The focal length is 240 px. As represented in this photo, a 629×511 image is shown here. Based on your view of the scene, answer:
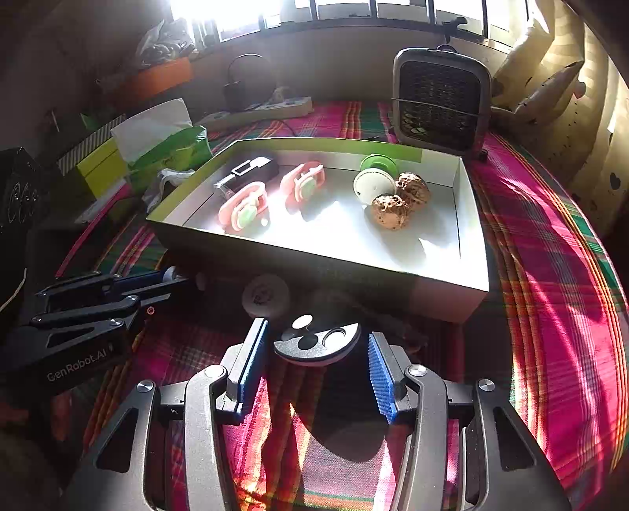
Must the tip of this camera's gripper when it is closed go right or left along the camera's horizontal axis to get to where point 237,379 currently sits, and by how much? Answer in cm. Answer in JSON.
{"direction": "left", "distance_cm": 2.7}

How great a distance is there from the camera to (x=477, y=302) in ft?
0.330

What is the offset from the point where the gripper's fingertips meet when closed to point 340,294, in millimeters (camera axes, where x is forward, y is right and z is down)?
(1, 14, -20)

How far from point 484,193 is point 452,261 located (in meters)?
0.116

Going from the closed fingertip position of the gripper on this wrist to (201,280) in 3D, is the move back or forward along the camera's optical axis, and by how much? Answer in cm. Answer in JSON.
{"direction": "forward", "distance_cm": 2.2}

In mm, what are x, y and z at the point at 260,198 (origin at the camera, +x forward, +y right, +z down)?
(198, -44, -56)

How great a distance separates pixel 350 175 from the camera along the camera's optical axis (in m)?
0.222

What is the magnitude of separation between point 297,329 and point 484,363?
107 mm

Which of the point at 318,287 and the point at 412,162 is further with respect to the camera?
the point at 412,162

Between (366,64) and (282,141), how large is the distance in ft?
1.362

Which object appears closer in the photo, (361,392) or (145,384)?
(145,384)

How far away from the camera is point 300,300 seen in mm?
134

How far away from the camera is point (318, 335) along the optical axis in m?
0.108

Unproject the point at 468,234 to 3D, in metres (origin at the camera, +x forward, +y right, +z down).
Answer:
(0.137, 0.105, -0.019)

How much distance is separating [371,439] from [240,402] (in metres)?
0.068

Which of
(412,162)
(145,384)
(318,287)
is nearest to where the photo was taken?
(145,384)

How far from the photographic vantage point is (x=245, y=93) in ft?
1.322

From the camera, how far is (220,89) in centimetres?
50.7

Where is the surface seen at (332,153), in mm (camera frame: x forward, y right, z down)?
(220, 20, -108)

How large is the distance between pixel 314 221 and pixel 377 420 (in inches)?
5.68

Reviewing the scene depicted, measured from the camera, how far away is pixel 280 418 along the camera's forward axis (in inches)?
4.02

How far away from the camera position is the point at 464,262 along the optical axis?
0.456 feet

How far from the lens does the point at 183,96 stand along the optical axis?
0.508 metres

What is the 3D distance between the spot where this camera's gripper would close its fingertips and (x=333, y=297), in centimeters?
2.1

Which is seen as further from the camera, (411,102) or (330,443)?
(411,102)

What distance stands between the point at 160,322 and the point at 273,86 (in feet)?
1.974

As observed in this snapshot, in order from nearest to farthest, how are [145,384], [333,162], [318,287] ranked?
1. [145,384]
2. [318,287]
3. [333,162]
